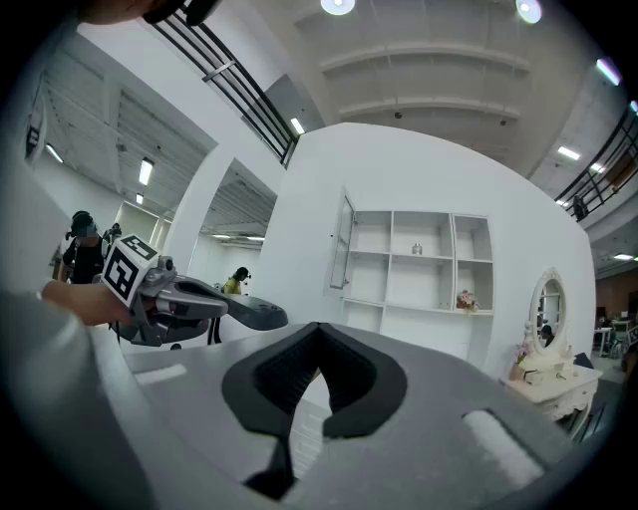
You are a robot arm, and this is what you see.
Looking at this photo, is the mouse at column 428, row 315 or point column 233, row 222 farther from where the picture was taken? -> not in frame
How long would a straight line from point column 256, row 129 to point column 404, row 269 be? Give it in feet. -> 7.8 ft
